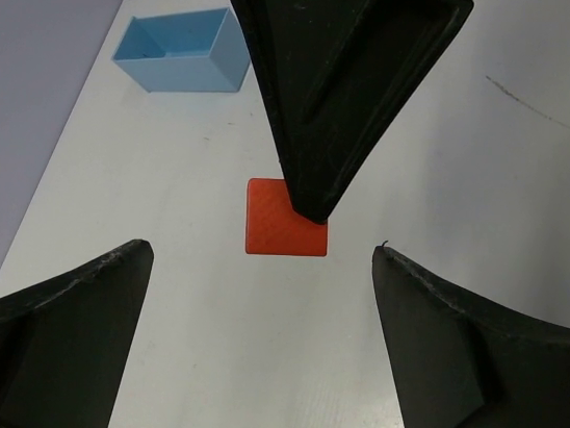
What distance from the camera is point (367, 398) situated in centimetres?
34.0

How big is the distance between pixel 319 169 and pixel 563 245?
0.287 metres

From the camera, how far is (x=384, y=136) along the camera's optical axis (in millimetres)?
424

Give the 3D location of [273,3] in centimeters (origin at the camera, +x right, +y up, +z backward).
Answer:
(-0.4, 6.3, -12.0)

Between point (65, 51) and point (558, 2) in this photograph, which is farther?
point (65, 51)

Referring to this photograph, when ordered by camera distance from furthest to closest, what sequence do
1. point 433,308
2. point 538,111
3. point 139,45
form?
point 139,45
point 538,111
point 433,308

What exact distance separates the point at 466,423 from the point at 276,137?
9.5 cm

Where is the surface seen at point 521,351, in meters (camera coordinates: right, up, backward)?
(0.035, -0.020, -0.060)

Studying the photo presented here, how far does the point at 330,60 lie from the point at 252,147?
0.368 m

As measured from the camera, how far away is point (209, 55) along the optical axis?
0.464 meters

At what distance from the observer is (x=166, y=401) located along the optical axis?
407 mm

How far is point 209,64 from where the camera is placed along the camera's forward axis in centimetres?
47.9

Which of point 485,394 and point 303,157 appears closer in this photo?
point 485,394

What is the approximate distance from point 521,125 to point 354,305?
225 mm

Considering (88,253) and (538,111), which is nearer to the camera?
(538,111)

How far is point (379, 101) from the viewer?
12.5cm

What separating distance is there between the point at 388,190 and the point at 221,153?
0.692ft

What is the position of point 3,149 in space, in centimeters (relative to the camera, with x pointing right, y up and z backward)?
(-40.3, 9.3, -56.9)

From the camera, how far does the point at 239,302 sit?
416mm

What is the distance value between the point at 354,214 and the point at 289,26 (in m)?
0.296

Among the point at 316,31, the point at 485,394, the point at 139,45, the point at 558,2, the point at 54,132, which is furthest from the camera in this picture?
the point at 54,132

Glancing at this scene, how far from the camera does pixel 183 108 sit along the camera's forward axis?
0.554 metres

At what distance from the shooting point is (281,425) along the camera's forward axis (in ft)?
1.174
